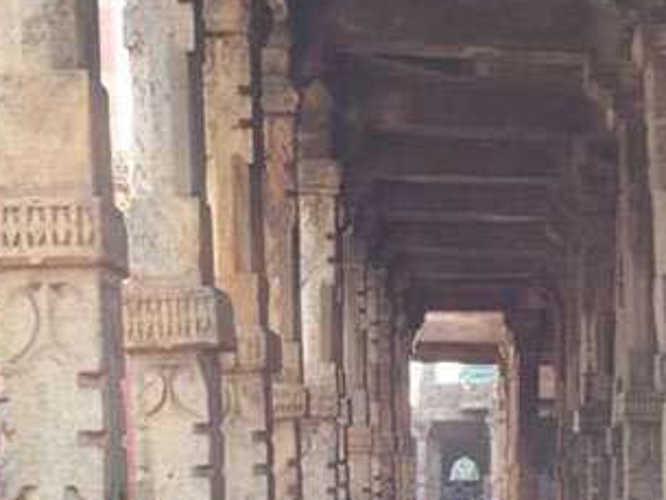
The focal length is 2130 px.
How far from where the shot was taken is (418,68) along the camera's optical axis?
20.3m

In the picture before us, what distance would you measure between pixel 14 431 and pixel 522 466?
3043cm

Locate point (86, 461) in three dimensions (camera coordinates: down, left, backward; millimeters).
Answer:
(765, 892, -7800)

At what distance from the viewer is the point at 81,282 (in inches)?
313

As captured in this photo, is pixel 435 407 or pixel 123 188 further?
pixel 435 407

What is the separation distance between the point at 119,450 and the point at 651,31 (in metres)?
5.45

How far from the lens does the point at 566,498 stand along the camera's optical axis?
28968mm

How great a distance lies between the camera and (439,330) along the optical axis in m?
54.2

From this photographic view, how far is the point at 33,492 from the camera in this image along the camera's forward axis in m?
7.82

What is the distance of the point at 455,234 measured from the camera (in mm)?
30453

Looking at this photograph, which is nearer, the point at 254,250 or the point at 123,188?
the point at 254,250

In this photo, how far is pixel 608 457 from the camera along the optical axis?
2005 cm

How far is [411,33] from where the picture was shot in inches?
691

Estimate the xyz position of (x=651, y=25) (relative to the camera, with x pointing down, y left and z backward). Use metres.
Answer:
(-1.31, -1.85, -12.31)

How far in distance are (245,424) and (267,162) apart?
3788 mm

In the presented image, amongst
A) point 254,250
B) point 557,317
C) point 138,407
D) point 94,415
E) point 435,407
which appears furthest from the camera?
point 435,407

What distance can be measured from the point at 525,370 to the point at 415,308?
2946 millimetres

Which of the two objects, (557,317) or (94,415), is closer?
(94,415)

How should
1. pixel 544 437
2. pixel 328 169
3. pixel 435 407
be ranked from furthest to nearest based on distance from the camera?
1. pixel 435 407
2. pixel 544 437
3. pixel 328 169

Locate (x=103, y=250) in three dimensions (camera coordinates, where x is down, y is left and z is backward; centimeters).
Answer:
(0, 85, -796)

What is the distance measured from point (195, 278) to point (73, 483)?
2.67 metres

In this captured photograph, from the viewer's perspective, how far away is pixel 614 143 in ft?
63.7

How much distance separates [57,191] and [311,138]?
39.5ft
